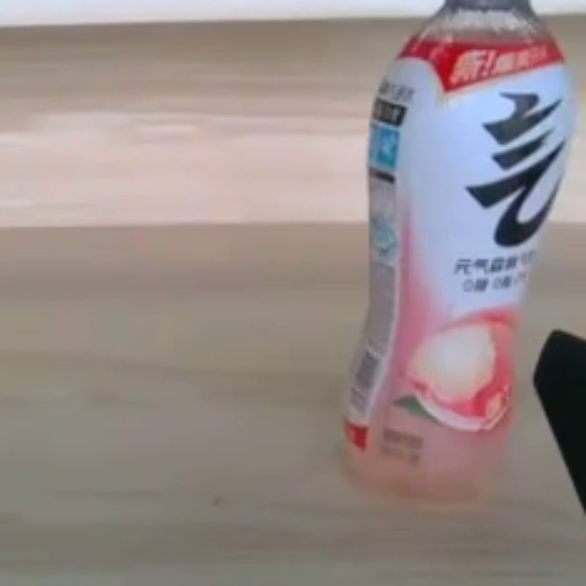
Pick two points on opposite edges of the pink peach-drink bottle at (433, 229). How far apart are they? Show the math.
Physical span ≈ 5.8 cm
Opposite edges: (370, 217), (537, 251)
Apparent span = sqrt((537 - 370)^2 + (251 - 217)^2) = 170 px
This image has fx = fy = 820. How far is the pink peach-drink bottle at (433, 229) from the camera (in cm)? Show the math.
Distance = focal length * physical span / apparent span = 820 * 5.8 / 170 = 28.0 cm
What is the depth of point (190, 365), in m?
0.45
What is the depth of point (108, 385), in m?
0.43
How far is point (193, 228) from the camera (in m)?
0.64
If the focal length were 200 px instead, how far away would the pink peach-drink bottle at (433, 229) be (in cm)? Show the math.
Distance = focal length * physical span / apparent span = 200 * 5.8 / 170 = 6.8 cm
